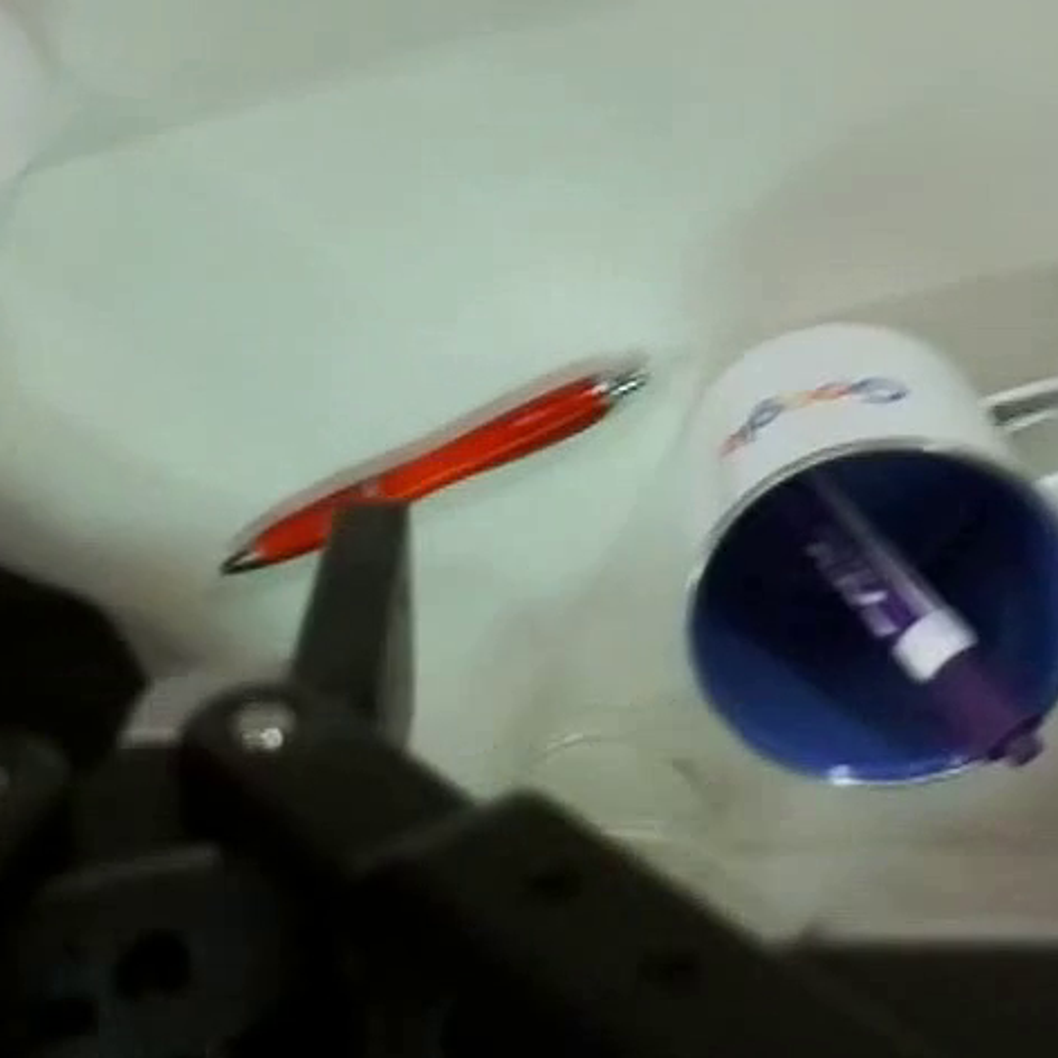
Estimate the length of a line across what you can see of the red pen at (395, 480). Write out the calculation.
Actual span ≈ 13.7 cm
Edges: (224, 558), (643, 369)
Apparent span = sqrt((643 - 224)^2 + (558 - 369)^2) = 460 px
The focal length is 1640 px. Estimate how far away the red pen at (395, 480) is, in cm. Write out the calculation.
Depth = focal length * actual span / apparent span = 1640 * 13.7 / 460 = 48.8 cm
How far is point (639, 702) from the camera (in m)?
0.505
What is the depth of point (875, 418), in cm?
38.5
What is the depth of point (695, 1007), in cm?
8.2
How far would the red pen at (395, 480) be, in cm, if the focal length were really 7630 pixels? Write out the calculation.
Depth = focal length * actual span / apparent span = 7630 * 13.7 / 460 = 227.2 cm
